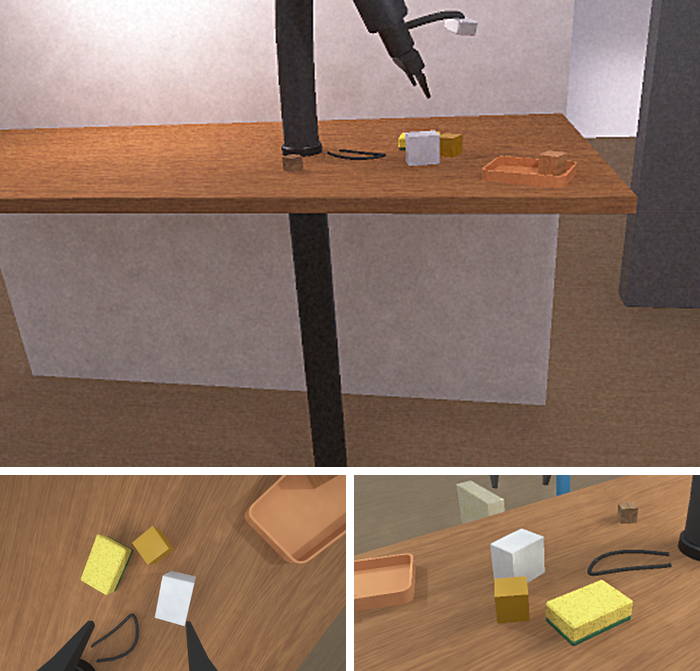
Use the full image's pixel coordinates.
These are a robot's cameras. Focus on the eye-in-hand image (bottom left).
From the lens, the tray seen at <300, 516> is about 19.8 cm away.
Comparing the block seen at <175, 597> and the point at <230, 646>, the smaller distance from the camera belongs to the block seen at <175, 597>.
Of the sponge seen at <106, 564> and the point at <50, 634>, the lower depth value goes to the sponge seen at <106, 564>.
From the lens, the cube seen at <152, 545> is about 20.5 cm away.
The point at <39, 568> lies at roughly 29.6 cm from the camera.
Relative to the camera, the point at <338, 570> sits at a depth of 20.0 cm.
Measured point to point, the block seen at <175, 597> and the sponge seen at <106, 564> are 12.8 cm apart.
